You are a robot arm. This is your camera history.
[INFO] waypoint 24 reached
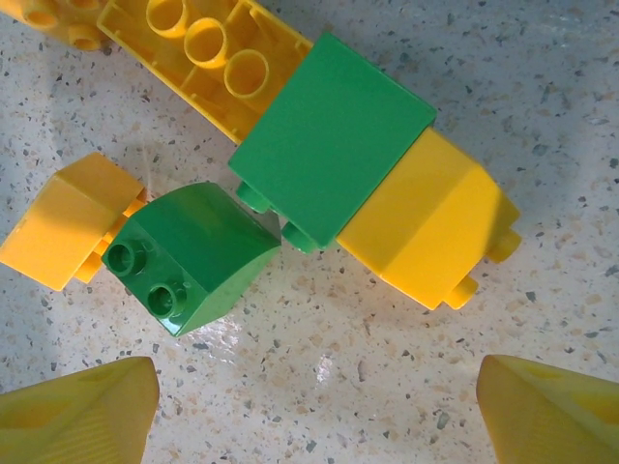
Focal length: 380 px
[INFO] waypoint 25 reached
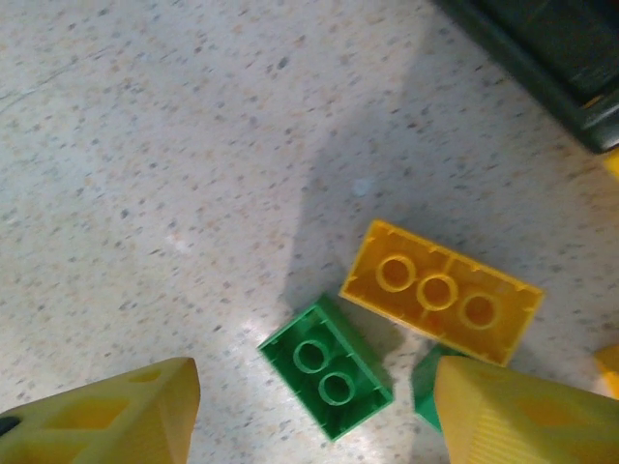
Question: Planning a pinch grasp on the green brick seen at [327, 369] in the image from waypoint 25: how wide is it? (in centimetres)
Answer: 4.7

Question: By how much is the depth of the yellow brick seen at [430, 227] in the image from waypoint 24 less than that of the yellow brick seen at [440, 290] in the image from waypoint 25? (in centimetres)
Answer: 6.0

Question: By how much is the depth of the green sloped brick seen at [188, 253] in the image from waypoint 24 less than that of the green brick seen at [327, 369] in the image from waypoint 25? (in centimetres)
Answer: 5.2

